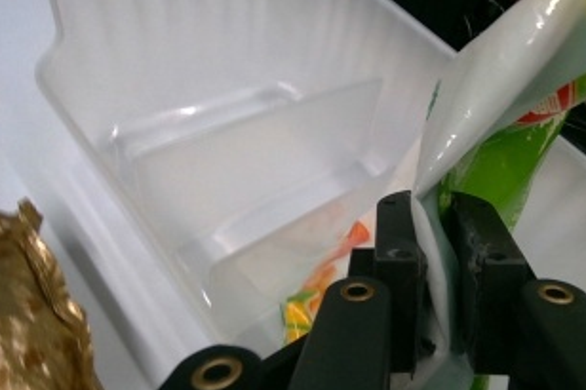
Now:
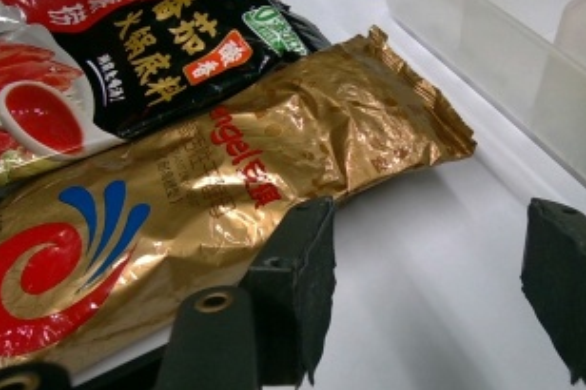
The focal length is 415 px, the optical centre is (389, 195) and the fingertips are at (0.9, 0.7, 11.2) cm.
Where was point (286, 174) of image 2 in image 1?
out of view
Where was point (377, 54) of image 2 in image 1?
[22, 243]
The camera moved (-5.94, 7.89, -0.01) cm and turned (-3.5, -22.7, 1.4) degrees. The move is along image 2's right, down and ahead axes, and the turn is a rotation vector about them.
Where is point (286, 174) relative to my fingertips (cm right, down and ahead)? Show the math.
Match in image 1: out of view, so can't triangulate
Depth ≈ 14.9 cm
Right of the camera = (x − centre x) × depth / focal length = (286 − 389) × 14.9 / 415 = -3.7 cm
Down from the camera = (y − centre y) × depth / focal length = (174 − 195) × 14.9 / 415 = -0.8 cm
From the fingertips = (right, down, depth) − fingertips = (-3.7, -0.8, 14.9) − (0.9, 0.7, 11.2) = (-4.6, -1.5, 3.7) cm
Between the fingers? no
